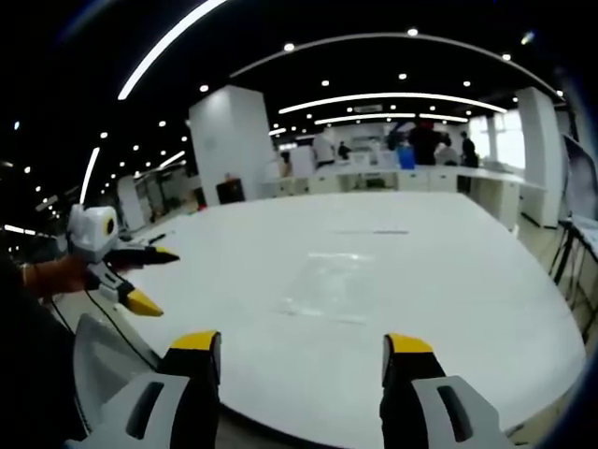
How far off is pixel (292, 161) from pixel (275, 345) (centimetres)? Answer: 249.8 centimetres
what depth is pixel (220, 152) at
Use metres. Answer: 2.385 metres
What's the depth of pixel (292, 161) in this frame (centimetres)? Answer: 247.6 centimetres
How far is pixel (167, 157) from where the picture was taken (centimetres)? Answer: 387.0 centimetres
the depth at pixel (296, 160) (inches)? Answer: 97.1 inches
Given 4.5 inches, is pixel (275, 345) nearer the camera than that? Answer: no
